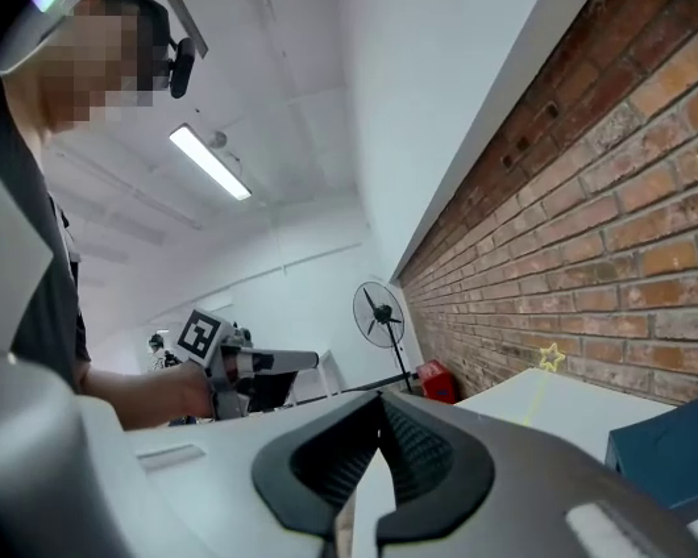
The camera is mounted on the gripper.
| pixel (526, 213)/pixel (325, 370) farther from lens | Pixel (325, 370) |
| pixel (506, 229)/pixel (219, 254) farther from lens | Pixel (219, 254) |
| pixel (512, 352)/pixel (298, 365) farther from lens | Pixel (512, 352) |
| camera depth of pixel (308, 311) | 2939 mm |
